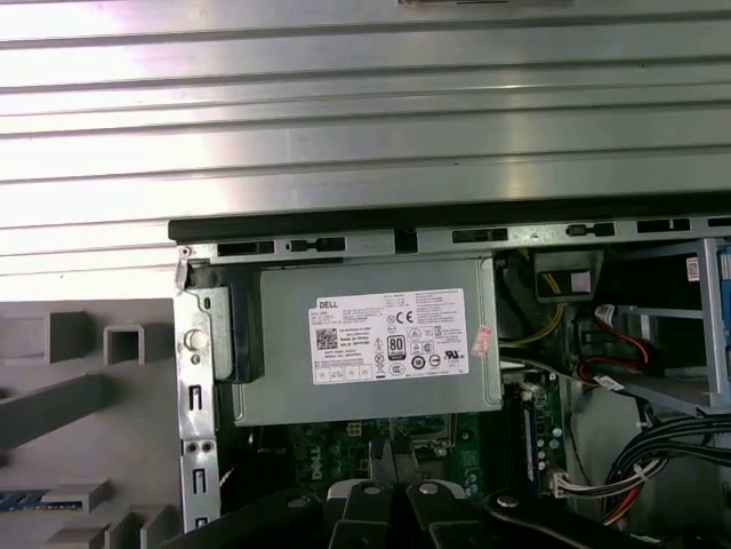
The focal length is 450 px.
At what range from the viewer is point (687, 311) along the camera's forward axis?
0.245 m

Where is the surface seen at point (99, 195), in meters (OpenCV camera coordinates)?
(-0.226, -0.072, 0.380)

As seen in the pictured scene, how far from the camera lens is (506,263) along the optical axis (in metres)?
0.380

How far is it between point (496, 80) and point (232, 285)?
30.7 cm

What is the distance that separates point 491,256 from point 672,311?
120mm

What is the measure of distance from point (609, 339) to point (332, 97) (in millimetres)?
308

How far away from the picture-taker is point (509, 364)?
1.218ft

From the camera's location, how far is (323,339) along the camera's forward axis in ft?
0.731

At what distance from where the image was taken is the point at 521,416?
0.348 meters

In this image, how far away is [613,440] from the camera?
376mm

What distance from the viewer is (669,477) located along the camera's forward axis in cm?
37.7

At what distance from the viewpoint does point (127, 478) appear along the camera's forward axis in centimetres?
36.7

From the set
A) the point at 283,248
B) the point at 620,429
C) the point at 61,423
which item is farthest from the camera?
the point at 620,429

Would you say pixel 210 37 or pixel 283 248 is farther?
pixel 210 37

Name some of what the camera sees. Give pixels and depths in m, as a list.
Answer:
- slatted table [343,116]: 0.387 m
- power supply [284,342]: 0.222 m

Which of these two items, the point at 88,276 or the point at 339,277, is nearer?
the point at 339,277

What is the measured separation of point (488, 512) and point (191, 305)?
159 mm

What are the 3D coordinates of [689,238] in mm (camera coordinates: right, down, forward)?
(162, -21, 223)
